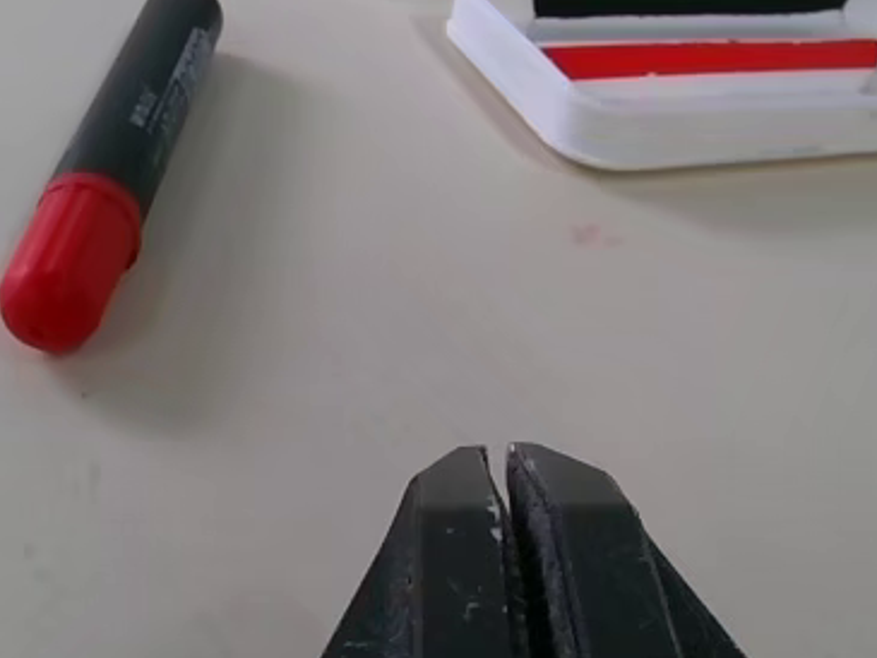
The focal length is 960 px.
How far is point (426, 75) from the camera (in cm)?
25.2
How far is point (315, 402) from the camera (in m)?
0.158
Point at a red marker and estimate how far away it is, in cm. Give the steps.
Pixel: (106, 162)
Edges: (69, 143), (159, 184)
Size in pixels = √((159 - 69)² + (184 - 143)²) = 99 px
Actual size ≈ 1.7 cm
Distance from the camera = focal length · actual size / size in pixels = 960 · 1.7 / 99 = 16.5 cm
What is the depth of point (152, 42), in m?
0.203
